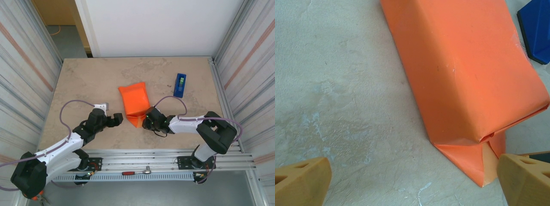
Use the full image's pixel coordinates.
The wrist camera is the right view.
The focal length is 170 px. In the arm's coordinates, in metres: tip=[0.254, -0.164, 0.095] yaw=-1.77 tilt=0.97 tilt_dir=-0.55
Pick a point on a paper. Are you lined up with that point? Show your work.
Paper: pixel (468, 68)
Spot straight below the gripper: (374, 168)
Offset right in the picture ≈ 0.059 m
Offset up in the picture ≈ 0.084 m
Picture right, in the arm's axes = (cos(yaw), sin(yaw)) = (cos(-1.77), sin(-1.77)) = (-0.198, -0.980)
Picture up, in the arm's axes = (-sin(yaw), cos(yaw)) = (0.980, -0.198)
Move = offset right × picture right + offset up × picture up = 0.059 × (-0.198, -0.980) + 0.084 × (0.980, -0.198) = (0.071, -0.074) m
Target = tip + move = (0.254, -0.164) + (0.071, -0.074) = (0.325, -0.238) m
Length of the move = √(0.071² + (-0.074)²) = 0.103 m
Lined up (within 0.02 m)? 0.103 ≥ 0.02, so no
